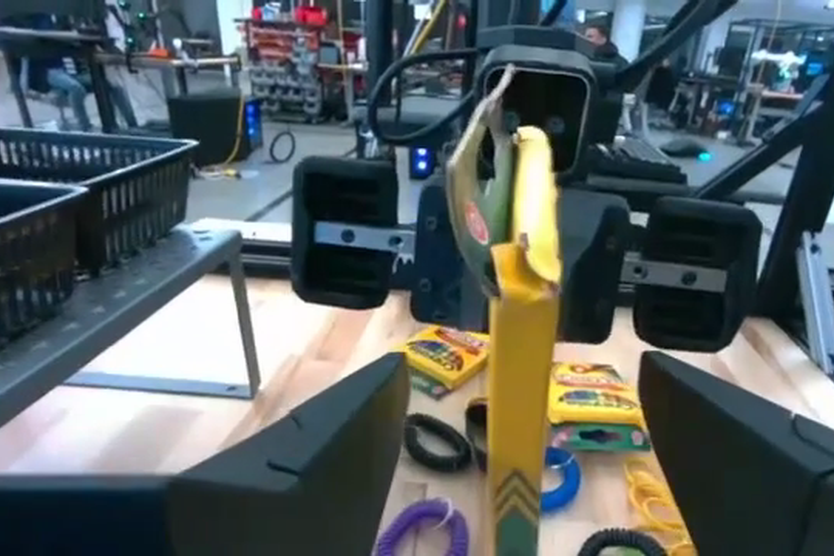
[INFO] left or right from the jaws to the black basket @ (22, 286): left
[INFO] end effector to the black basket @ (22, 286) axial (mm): 96
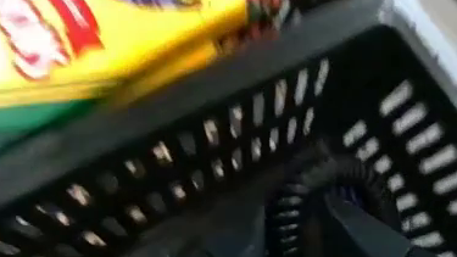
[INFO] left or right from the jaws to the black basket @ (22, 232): left
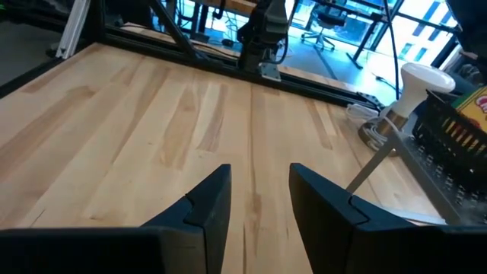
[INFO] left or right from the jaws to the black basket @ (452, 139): right
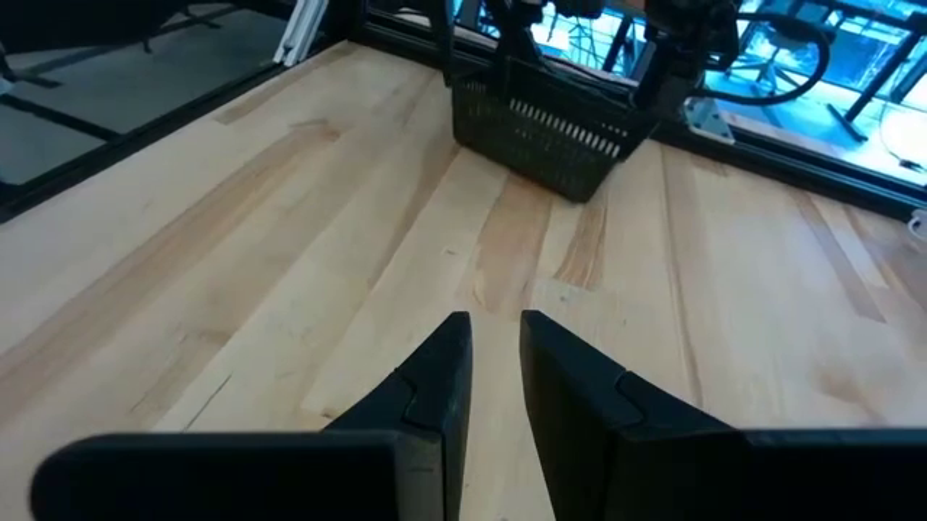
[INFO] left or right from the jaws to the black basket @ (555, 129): right
